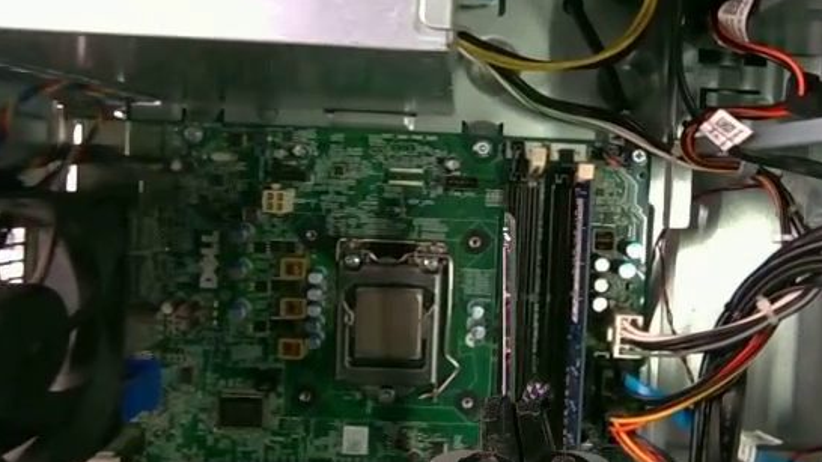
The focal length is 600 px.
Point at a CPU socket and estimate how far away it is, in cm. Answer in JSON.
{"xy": [393, 282], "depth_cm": 26.9}
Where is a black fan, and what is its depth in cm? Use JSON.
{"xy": [59, 319], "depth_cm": 18.7}
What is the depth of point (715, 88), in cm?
28.3
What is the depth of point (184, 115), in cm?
27.8
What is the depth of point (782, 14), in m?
0.22
